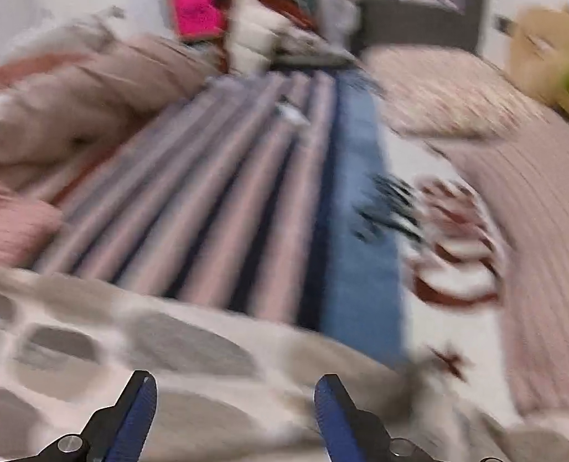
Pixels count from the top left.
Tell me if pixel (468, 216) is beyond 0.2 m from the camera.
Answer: Yes
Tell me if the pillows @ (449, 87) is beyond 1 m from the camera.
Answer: No
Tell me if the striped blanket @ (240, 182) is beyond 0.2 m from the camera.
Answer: Yes
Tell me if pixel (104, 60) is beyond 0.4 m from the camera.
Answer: Yes
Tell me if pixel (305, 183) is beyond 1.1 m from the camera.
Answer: No
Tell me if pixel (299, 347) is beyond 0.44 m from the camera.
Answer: No
